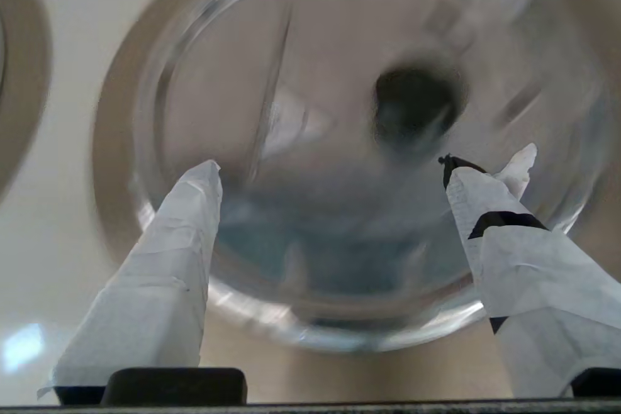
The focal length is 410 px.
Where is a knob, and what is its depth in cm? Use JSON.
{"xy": [416, 106], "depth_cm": 22.5}
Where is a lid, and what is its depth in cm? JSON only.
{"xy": [338, 119], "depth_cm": 22.9}
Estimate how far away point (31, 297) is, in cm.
21.6
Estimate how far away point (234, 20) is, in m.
0.26
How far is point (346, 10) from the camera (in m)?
0.25
